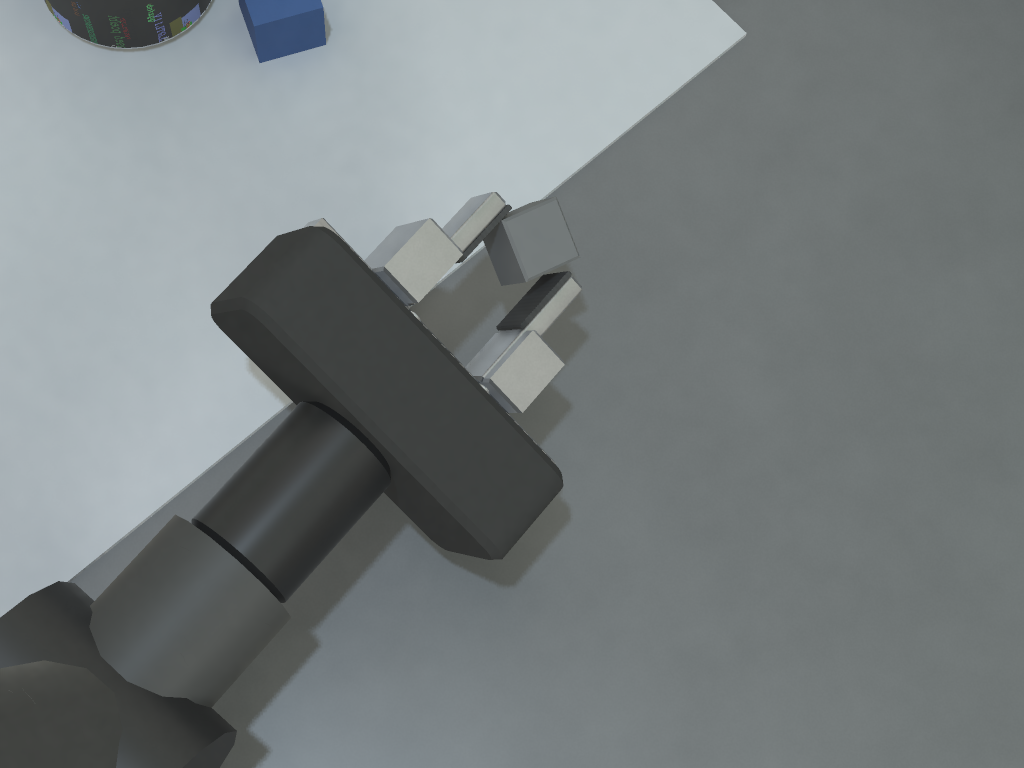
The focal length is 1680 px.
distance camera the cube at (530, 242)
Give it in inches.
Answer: 22.7 inches
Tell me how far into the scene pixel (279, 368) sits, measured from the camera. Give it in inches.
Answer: 21.9 inches
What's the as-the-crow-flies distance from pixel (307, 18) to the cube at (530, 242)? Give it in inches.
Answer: 6.5 inches
